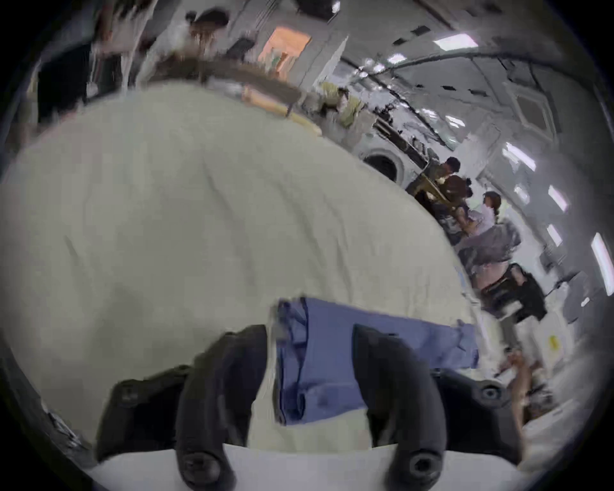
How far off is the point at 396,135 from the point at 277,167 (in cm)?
118.7

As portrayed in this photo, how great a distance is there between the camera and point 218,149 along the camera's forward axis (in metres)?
0.295

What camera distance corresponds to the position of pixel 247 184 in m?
0.275

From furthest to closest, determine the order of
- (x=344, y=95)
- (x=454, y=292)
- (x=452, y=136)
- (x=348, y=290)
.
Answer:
(x=452, y=136) → (x=344, y=95) → (x=454, y=292) → (x=348, y=290)

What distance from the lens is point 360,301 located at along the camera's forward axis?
10.04 inches

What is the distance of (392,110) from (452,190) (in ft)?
4.752

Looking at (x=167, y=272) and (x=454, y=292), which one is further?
(x=454, y=292)

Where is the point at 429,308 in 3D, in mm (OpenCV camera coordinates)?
(299, 152, 363)

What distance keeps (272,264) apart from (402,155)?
4.647 ft

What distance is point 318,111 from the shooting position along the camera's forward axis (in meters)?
4.804

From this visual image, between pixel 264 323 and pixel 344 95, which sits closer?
pixel 264 323

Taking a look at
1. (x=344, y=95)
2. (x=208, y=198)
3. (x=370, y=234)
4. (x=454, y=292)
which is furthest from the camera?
(x=344, y=95)

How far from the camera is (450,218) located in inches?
57.25

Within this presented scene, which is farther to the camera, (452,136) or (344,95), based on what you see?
(452,136)

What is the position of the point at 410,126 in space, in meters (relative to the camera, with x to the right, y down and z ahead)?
(4.279, -4.945, 5.681)

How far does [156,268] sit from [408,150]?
1543 millimetres

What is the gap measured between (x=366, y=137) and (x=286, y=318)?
134.2 centimetres

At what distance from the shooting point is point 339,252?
294 mm

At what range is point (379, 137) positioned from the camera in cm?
109.4

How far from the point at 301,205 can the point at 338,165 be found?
377 millimetres

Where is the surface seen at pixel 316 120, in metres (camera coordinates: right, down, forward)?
(0.260, -3.560, 4.390)

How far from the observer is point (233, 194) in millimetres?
245

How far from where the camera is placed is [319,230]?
300 millimetres
